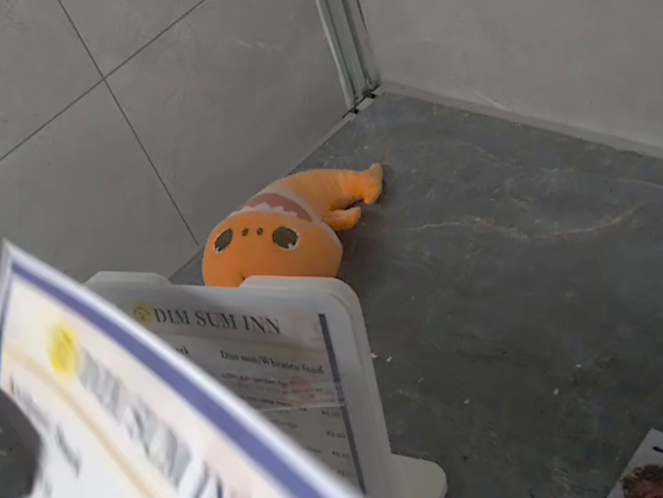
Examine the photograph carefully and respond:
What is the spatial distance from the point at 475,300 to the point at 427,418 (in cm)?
10.7

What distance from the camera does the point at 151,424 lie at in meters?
0.127

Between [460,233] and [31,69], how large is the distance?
1.429 feet

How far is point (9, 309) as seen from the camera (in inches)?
6.84

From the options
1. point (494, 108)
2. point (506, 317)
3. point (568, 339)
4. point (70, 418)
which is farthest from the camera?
point (494, 108)

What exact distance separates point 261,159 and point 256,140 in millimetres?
24

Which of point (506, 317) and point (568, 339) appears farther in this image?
point (506, 317)

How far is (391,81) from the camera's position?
83.1 centimetres

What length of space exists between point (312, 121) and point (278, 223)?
0.332 meters

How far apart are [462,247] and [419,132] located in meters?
0.180

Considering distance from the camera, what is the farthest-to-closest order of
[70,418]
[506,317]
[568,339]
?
[506,317]
[568,339]
[70,418]

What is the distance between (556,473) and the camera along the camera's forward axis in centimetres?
40.9

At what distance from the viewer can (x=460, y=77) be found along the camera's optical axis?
29.10 inches

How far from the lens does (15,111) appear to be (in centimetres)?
63.1

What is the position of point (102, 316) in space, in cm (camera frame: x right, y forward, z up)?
(-5.4, 14.6, -1.5)

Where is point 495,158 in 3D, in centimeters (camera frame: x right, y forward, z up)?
(14.7, 64.5, 7.4)

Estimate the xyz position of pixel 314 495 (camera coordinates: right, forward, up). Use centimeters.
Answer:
(-0.3, 9.8, -3.6)

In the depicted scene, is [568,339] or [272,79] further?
[272,79]

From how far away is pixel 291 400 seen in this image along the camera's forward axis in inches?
12.22

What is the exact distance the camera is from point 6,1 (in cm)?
60.4

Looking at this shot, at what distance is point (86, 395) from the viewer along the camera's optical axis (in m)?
0.145

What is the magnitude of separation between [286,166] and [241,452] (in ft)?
2.443

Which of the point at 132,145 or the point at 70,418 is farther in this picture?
the point at 132,145
